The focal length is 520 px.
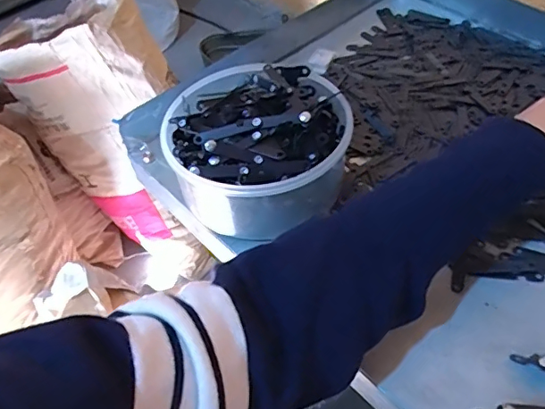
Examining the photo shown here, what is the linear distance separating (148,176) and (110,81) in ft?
2.442

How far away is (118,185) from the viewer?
128.0 centimetres

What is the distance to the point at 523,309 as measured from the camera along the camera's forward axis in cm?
35.9

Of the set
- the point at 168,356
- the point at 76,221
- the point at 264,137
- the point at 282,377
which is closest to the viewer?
the point at 168,356

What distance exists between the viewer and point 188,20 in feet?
7.395

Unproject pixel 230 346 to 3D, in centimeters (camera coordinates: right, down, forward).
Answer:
(-1.9, 6.6, 24.1)

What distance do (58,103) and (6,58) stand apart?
5.31 inches

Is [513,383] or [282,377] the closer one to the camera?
[282,377]

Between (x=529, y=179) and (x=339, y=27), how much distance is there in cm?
36.4

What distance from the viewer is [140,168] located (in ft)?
1.617

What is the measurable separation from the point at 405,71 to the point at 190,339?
16.07 inches

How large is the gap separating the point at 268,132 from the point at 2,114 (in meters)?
1.122

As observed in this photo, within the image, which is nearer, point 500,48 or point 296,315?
point 296,315

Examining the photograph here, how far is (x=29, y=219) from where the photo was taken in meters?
1.043

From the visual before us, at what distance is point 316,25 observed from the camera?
1.982 feet

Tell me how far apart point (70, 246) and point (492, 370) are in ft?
3.483

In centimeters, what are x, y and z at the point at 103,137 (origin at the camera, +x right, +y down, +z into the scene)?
(-38.3, -15.3, 117.7)

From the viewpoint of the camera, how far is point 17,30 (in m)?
1.327

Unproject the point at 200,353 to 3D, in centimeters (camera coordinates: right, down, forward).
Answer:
(-3.2, 6.6, 23.0)

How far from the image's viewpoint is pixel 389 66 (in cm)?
55.3

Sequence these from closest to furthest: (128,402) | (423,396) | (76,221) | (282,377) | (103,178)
1. (128,402)
2. (282,377)
3. (423,396)
4. (103,178)
5. (76,221)

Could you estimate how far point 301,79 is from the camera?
1.475 feet

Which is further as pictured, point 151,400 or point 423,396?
point 423,396
